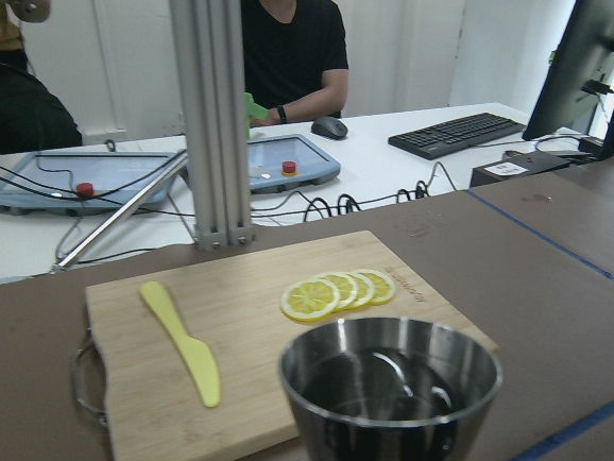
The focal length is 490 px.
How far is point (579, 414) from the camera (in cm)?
41.4
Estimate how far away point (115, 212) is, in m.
0.79
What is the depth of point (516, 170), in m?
0.98
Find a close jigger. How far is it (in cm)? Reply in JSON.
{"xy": [390, 395], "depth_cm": 12.7}
